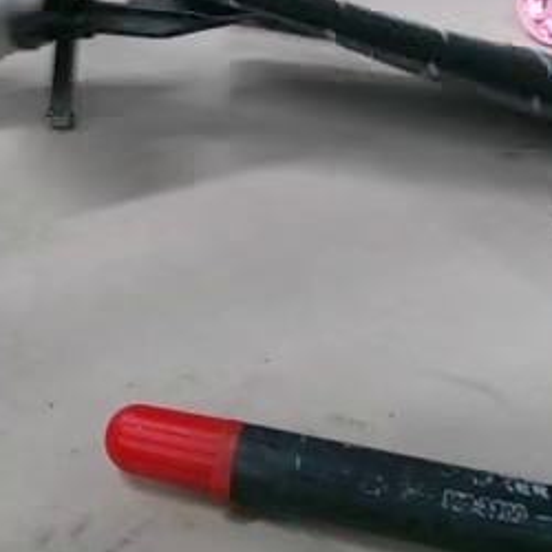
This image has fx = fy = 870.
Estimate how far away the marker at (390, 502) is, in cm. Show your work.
Actual size: about 1.8 cm
Endpoints: (384, 534), (400, 454)
Apparent size = sqrt((400 - 384)^2 + (534 - 454)^2) = 82 px
Distance = focal length * actual size / apparent size = 870 * 1.8 / 82 = 19.1 cm
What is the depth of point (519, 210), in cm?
32.4
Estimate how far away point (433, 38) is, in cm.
33.0
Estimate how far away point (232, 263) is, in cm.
29.5
